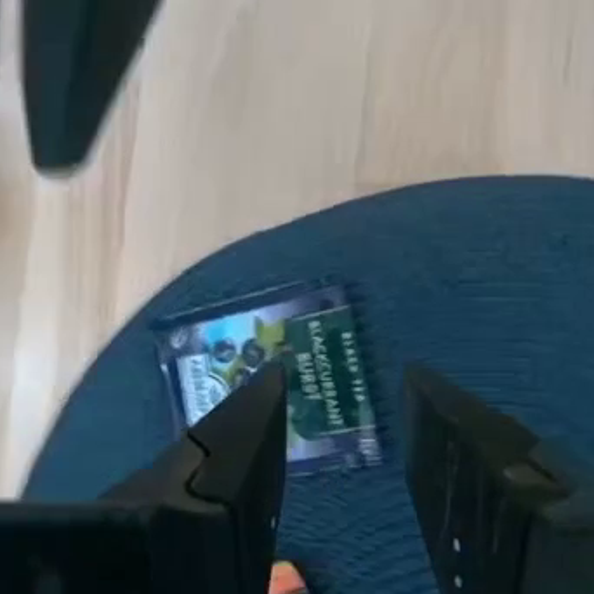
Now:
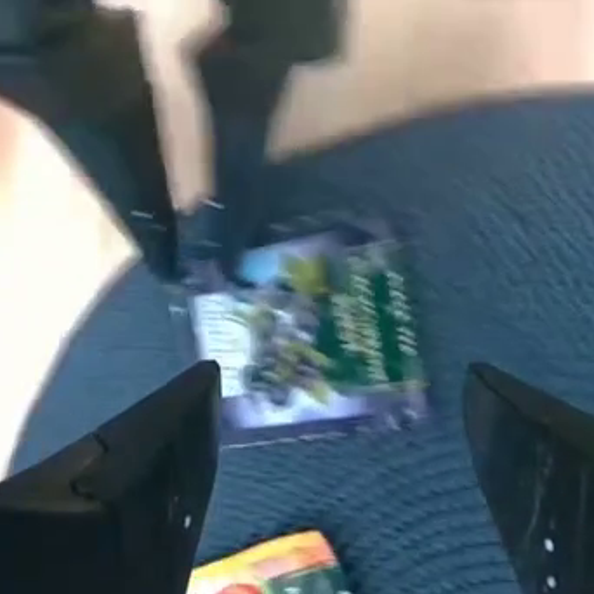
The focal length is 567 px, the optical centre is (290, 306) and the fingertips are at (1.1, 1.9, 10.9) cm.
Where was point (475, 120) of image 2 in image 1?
[409, 203]
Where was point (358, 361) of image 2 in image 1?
[320, 410]
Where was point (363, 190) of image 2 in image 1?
[321, 263]
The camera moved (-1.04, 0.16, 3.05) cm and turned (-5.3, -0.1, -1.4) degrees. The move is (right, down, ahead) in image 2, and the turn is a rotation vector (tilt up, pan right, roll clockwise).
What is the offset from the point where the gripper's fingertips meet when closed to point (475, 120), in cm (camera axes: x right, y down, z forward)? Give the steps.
Match in image 1: (409, 203)
Lens distortion: small
Without the rotation = (409, 203) rotated by (5.3, 0.1, 1.4) degrees = (416, 151)
Disparity in x = 416 − 475 = -59 px
Pixels from centre = 416 − 290 = 126 px
Depth = (focal length × move right − pixels from centre × move ahead) / disparity = (567 × (-1.04) − 126 × 3.05) / (-59) = (-589.68 − 384.3) / (-59) = -973.98 / (-59) = 16.5 cm
Right of the camera = (x − centre x) × depth / focal length = (475 − 290) × 16.5 / 567 = 5.4 cm
Down from the camera = (y − centre y) × depth / focal length = (120 − 306) × 16.5 / 567 = -5.4 cm
Offset = (right, down, depth) − fingertips = (5.4, -5.4, 16.5) − (1.1, 1.9, 10.9) = (4.3, -7.3, 5.6) cm
Would the fingertips close on that exact spot? no
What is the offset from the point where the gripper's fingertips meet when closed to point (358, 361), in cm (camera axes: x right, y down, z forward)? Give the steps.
Match in image 1: (320, 410)
Lens distortion: small
Without the rotation = (320, 410) rotated by (5.3, 0.1, 1.4) degrees = (319, 357)
Disparity in x = 319 − 358 = -39 px
Pixels from centre = 319 − 290 = 29 px
Depth = (focal length × move right − pixels from centre × move ahead) / disparity = (567 × (-1.04) − 29 × 3.05) / (-39) = (-589.68 − 88.45) / (-39) = -678.13 / (-39) = 17.4 cm
Right of the camera = (x − centre x) × depth / focal length = (358 − 290) × 17.4 / 567 = 2.1 cm
Down from the camera = (y − centre y) × depth / focal length = (361 − 306) × 17.4 / 567 = 1.7 cm
Offset = (right, down, depth) − fingertips = (2.1, 1.7, 17.4) − (1.1, 1.9, 10.9) = (1.0, -0.2, 6.5) cm
Would the fingertips close on that exact spot? no
